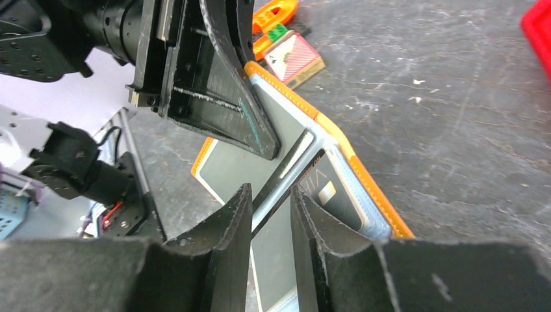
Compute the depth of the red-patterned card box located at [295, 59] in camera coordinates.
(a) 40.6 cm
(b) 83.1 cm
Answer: a
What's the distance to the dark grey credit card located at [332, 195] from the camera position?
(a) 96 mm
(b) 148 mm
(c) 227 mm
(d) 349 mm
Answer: b
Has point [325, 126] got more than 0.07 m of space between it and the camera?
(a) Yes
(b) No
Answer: a
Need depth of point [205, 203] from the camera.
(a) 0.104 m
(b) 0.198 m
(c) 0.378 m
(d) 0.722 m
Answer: c
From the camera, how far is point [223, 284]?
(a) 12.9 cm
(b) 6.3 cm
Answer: b
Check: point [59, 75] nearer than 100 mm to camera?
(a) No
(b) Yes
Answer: a
